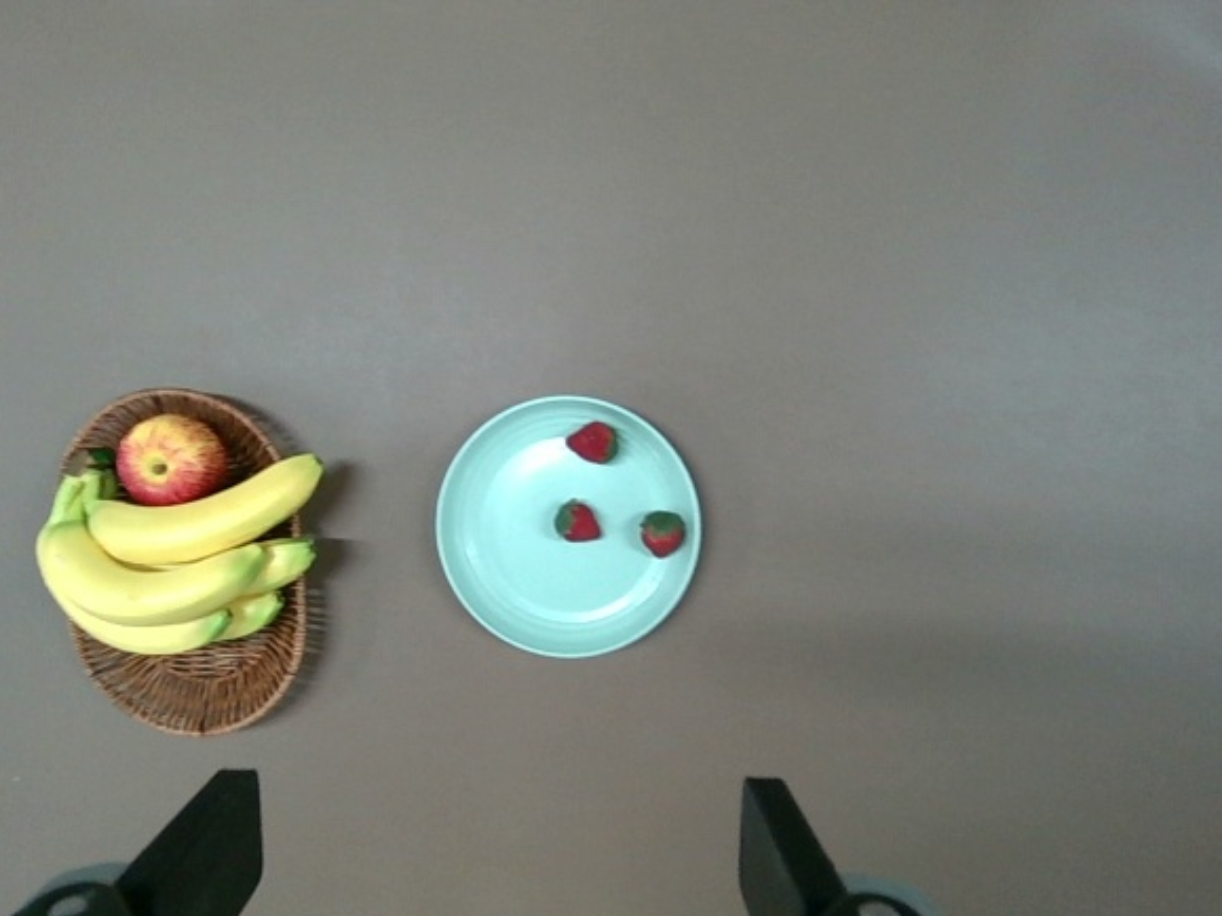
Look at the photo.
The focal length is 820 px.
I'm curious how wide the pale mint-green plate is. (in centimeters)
19.9 cm
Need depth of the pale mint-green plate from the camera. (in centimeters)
64.3 cm
